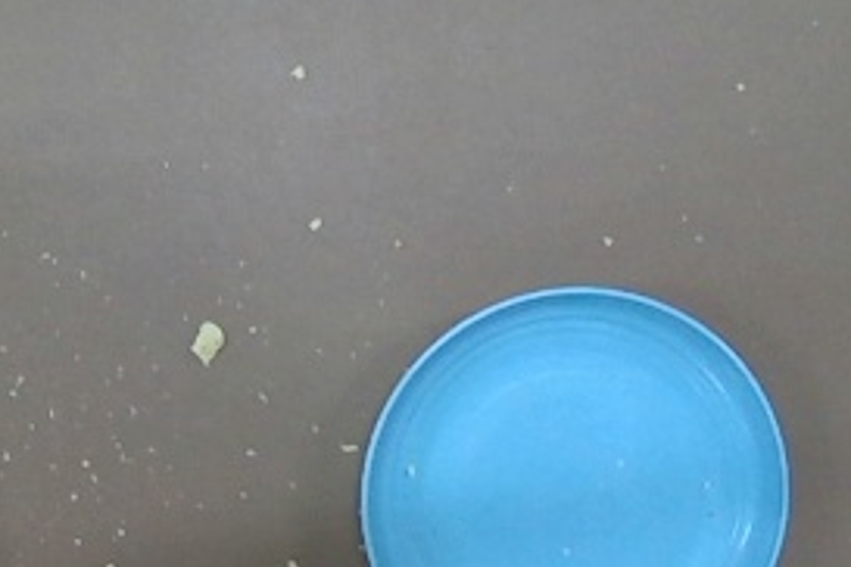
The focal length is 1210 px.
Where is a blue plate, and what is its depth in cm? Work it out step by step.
Pixel: (578, 459)
Opposite edges: (363, 496), (787, 496)
Apparent span = 787 - 363 = 424 px
True span: about 19.9 cm
Depth = focal length * true span / apparent span = 1210 * 19.9 / 424 = 56.8 cm
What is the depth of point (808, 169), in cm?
56.0
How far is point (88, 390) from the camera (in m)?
0.58
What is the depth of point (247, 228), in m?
0.57
